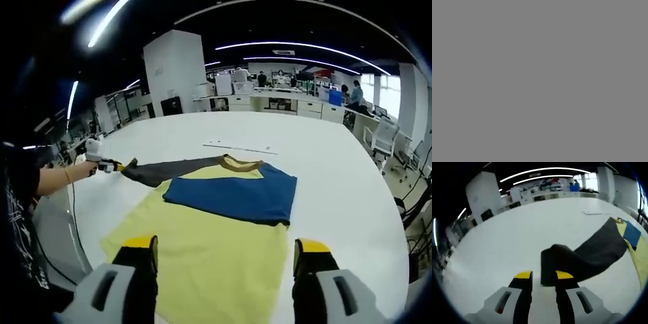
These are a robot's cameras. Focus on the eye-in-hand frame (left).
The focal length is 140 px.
Weighing the flat white strip at column 239, row 147 against pixel column 159, row 175 for camera distance, the nearer is pixel column 159, row 175.
The distance from the camera to the yellow T-shirt at column 216, row 256 is 20.5 cm.
The Euclidean distance from pixel column 130, row 91 to the flat white strip at column 239, row 147 measures 618.9 cm.
The camera sees pixel column 156, row 226 at a depth of 26.6 cm.
Pixel column 208, row 66 sits deeper in the scene than pixel column 288, row 172, by 447.5 cm.
